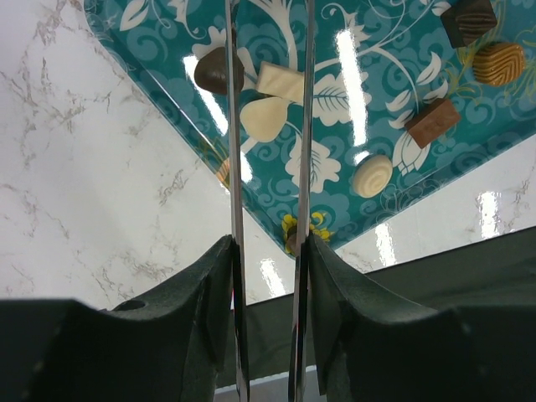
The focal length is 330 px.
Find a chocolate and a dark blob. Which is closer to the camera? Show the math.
Chocolate: at (440, 116), depth ≈ 24.3 cm
Dark blob: at (211, 69), depth ≈ 21.7 cm
Compare the depths: 21.7 < 24.3
Closer to the camera: dark blob
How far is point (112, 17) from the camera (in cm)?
21.6
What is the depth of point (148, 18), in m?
0.22
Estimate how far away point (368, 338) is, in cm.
5.3
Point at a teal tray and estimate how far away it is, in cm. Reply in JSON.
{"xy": [408, 66], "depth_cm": 23.9}
